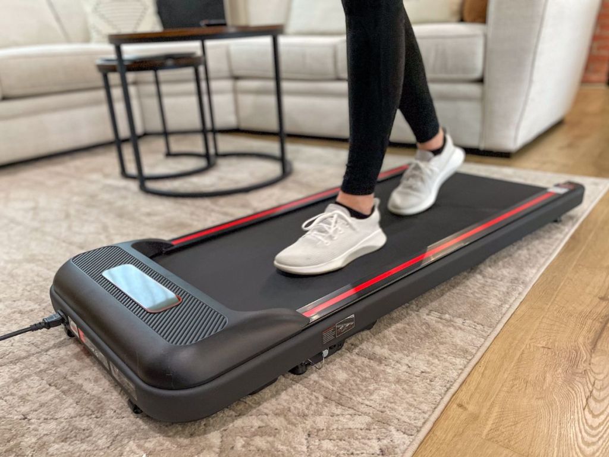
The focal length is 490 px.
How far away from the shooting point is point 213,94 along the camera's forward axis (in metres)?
2.90

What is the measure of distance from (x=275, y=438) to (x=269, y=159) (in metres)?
1.77

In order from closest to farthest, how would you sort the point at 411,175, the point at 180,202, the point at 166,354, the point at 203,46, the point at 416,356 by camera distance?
1. the point at 166,354
2. the point at 416,356
3. the point at 411,175
4. the point at 180,202
5. the point at 203,46

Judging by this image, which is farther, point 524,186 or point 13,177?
point 13,177

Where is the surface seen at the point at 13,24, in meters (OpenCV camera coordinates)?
(-1.65, -1.16, 2.81)

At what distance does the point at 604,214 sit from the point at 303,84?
1.58m

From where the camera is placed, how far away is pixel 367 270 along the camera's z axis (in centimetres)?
106

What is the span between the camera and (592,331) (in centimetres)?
97

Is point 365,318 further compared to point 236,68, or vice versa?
point 236,68

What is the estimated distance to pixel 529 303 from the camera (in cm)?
107

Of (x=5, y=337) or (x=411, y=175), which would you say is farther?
(x=411, y=175)

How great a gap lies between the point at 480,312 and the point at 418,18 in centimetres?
189

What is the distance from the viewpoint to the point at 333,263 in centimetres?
105

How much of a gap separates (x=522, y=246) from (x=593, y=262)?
170 mm

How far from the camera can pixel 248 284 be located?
1.02m

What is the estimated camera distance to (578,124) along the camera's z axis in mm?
2811

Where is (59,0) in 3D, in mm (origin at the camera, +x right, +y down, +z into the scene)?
(-1524, -1413, 3068)

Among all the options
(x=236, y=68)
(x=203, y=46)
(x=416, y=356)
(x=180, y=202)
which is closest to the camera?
(x=416, y=356)

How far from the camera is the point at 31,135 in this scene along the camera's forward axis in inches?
95.7

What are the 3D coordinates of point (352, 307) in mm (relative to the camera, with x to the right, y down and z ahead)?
(88, 144, 897)

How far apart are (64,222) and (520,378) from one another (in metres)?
1.47

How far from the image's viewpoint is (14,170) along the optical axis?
2375 mm

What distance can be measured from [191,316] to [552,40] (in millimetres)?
1922
